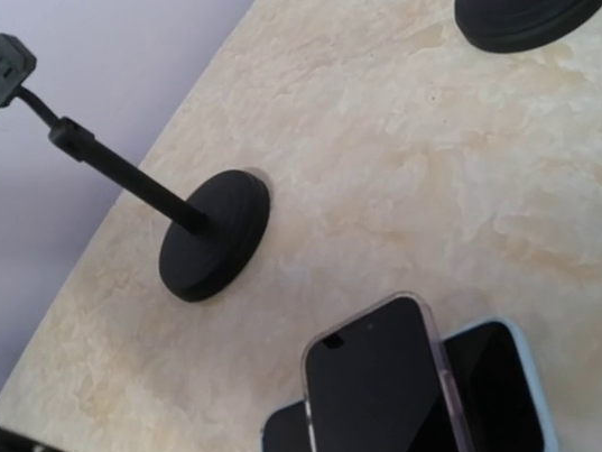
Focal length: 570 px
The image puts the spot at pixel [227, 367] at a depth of 36.4 cm.
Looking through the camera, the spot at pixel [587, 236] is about 24.5 cm away.
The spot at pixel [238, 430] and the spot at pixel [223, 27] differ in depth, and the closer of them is the spot at pixel [238, 430].
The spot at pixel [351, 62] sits 45.5 cm from the camera.
